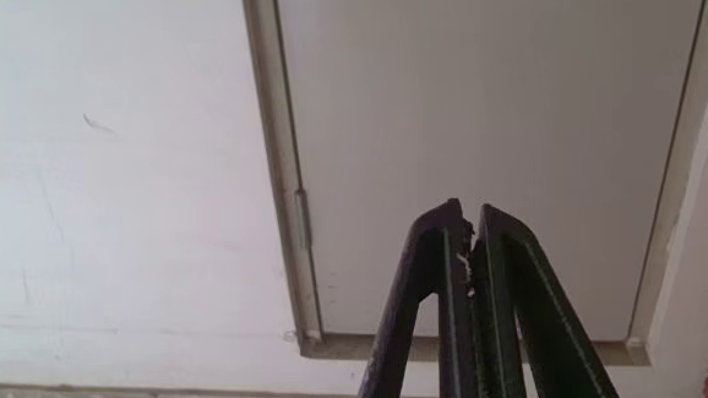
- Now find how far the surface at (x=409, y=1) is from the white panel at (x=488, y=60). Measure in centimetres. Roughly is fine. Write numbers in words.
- Twelve centimetres.
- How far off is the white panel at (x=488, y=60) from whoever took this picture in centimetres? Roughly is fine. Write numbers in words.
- One hundred centimetres.
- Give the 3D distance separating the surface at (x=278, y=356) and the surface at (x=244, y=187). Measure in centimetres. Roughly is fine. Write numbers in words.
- Thirty-five centimetres.
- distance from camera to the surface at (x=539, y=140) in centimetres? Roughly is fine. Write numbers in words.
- One hundred six centimetres.
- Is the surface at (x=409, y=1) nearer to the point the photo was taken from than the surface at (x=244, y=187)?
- Yes.
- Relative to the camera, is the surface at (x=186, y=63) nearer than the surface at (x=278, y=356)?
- Yes.
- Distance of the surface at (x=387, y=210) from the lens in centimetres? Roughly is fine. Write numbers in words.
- One hundred sixteen centimetres.
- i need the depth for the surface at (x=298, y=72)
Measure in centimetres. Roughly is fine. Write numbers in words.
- One hundred four centimetres.
